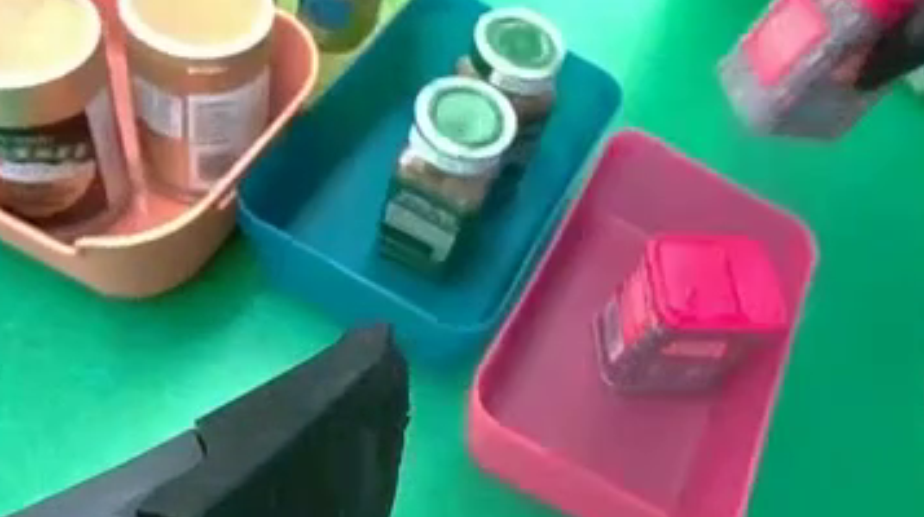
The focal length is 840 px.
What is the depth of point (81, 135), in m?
0.335
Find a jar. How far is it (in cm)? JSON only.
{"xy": [464, 127], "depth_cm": 36.2}
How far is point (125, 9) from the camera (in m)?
0.328
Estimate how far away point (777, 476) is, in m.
0.443
